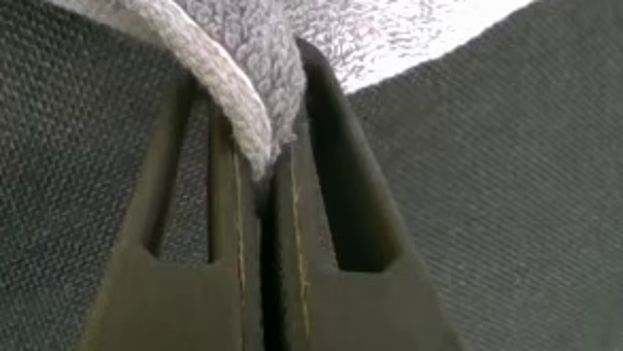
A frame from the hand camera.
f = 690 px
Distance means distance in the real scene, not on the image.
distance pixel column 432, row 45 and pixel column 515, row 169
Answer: Approx. 0.051 metres.
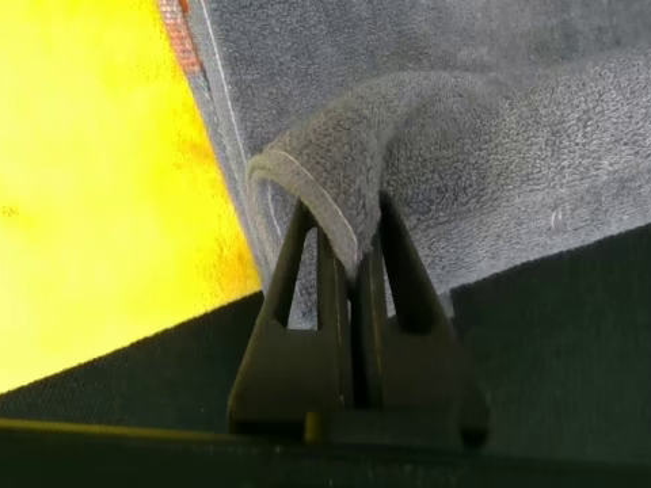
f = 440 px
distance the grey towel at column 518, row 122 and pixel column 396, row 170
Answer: Approx. 0.046 metres.
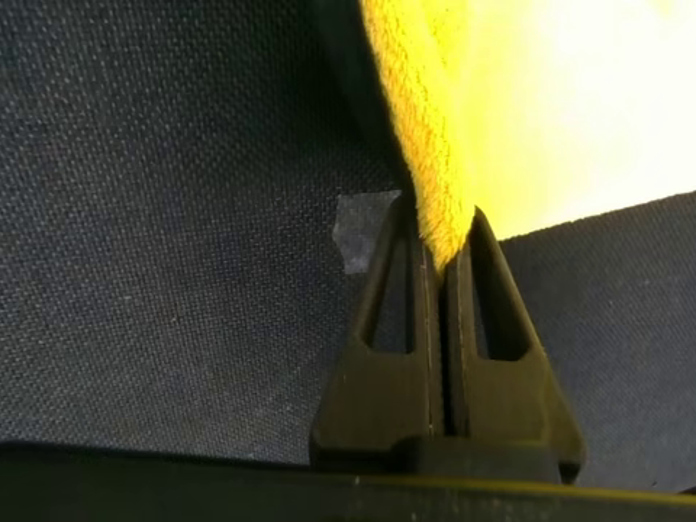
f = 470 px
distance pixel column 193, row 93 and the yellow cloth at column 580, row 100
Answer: Approx. 0.099 metres.
